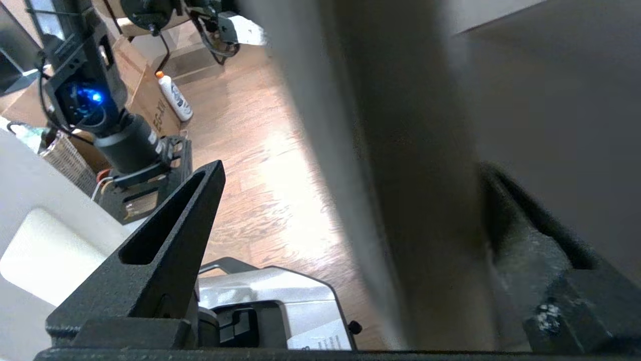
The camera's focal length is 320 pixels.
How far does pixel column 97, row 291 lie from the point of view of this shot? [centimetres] Approximately 6.8 cm.
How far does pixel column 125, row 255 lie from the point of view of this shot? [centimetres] Approximately 7.9 cm.
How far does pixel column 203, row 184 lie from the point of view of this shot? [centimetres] Approximately 10.7 cm.
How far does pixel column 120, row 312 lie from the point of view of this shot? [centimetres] Approximately 6.4 cm.
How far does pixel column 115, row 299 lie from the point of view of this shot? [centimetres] Approximately 6.6 cm.
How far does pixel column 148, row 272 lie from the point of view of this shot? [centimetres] Approximately 7.3 cm.
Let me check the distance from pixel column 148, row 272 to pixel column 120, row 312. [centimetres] Approximately 1.0 cm.
